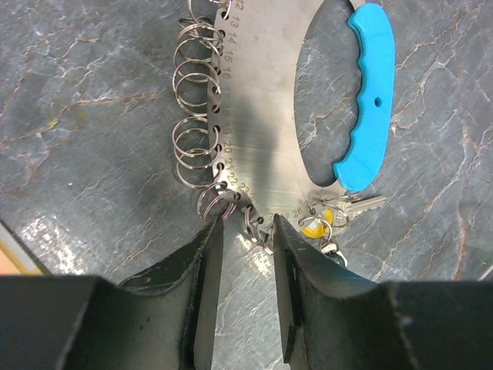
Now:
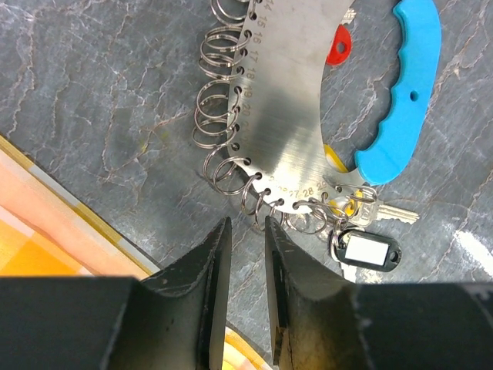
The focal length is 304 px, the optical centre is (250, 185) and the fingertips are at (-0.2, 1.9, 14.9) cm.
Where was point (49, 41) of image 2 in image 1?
out of view
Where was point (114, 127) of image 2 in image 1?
[20, 92]
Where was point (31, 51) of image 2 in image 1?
out of view
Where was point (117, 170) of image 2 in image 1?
[11, 141]
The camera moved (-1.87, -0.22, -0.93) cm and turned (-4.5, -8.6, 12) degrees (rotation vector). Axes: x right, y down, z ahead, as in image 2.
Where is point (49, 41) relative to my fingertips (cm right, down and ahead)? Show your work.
In image 1: out of view, so can't triangulate
Depth by eye ≈ 13.9 cm
Right of the camera ≈ -9.4 cm
Down from the camera ≈ -6.7 cm
Offset = (right, down, depth) - fingertips = (-9.4, -6.7, 13.9) - (-0.2, 1.9, 14.9) = (-9.2, -8.6, -1.0) cm
Between the fingers? no
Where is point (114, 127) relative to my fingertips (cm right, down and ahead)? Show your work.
In image 1: (20, 92)
Lens distortion: small
Corrected for the turn = (20, 92) rotated by (4.5, 8.6, -12) degrees = (66, 118)
Parallax in x = 66 - 114 = -48 px
Pixels from centre = 66 - 250 = -184 px
Depth = (focal length · move right - pixels from centre · move ahead) / parallax = (304 · (-1.87) - (-184) · (-0.93)) / (-48) = (-568.48 - 171.12) / (-48) = -739.6 / (-48) = 15.4 cm
Right of the camera = (x - centre x) · depth / focal length = (114 - 250) · 15.4 / 304 = -6.9 cm
Down from the camera = (y - centre y) · depth / focal length = (127 - 185) · 15.4 / 304 = -2.9 cm
Offset = (right, down, depth) - fingertips = (-6.9, -2.9, 15.4) - (-0.2, 1.9, 14.9) = (-6.7, -4.8, 0.5) cm
Between the fingers? no
